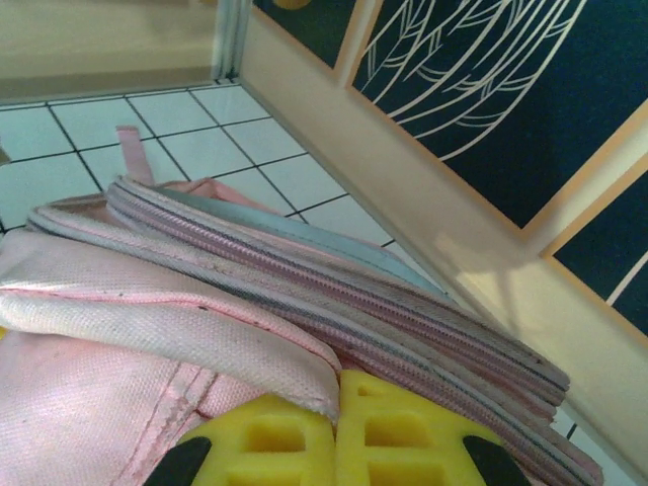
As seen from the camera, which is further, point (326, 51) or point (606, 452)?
point (326, 51)

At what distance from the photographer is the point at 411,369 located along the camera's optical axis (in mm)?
93

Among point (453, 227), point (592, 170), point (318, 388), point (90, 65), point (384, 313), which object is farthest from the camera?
point (90, 65)

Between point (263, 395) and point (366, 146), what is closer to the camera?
point (263, 395)

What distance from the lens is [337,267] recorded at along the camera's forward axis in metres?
0.099

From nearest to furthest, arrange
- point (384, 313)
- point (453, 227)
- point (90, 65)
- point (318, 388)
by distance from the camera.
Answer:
point (318, 388) → point (384, 313) → point (453, 227) → point (90, 65)

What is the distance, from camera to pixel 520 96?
417 millimetres

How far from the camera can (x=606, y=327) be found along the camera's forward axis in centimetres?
42.6

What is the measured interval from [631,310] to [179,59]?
0.744 metres

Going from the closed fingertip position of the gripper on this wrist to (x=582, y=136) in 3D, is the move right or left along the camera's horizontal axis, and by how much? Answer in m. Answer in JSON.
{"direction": "right", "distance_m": 0.252}

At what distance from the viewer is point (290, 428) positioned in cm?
7.1

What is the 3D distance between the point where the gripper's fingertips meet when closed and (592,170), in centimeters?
41.3

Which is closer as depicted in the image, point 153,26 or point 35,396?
point 35,396

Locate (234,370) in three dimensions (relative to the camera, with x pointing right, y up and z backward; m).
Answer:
(-0.016, -0.023, -0.073)

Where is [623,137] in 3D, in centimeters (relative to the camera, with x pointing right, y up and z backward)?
(27.7, 10.2, -36.6)

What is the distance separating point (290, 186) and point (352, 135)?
5.10 inches

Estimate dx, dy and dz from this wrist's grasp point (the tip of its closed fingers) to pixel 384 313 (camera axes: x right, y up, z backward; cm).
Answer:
(1.3, 1.8, -0.9)

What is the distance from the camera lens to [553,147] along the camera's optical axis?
41.0 centimetres

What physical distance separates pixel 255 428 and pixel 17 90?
2.177 feet

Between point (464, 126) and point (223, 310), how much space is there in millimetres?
464

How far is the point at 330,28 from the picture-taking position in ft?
1.869

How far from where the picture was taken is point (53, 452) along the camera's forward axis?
7.8 cm

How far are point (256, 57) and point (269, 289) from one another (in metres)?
0.716

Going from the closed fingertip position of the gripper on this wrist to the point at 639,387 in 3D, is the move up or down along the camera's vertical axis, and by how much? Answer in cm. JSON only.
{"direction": "down", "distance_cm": 11.4}

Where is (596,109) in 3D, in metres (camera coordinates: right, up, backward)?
(0.258, 0.130, -0.373)

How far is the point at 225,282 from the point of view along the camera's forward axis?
0.086 m

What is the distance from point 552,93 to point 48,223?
0.447 meters
